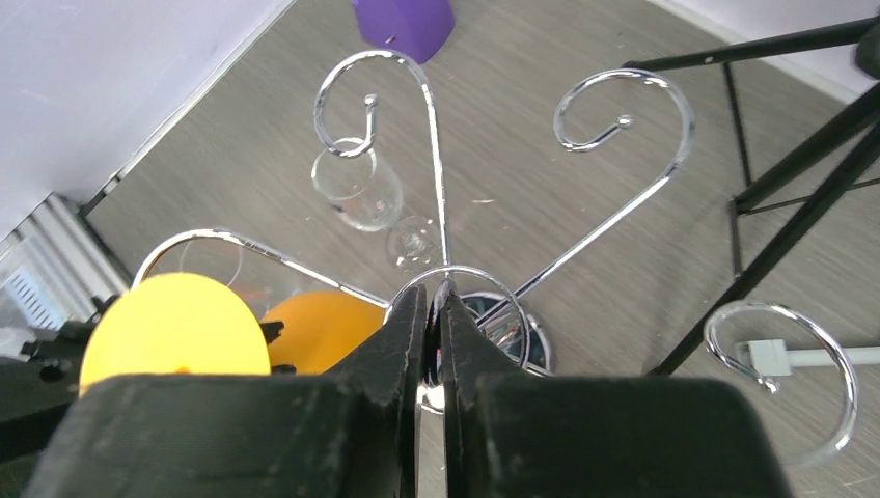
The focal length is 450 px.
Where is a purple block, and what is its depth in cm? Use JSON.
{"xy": [408, 26], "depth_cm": 53.4}
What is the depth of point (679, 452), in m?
0.03
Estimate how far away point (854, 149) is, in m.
0.26
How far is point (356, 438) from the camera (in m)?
0.04
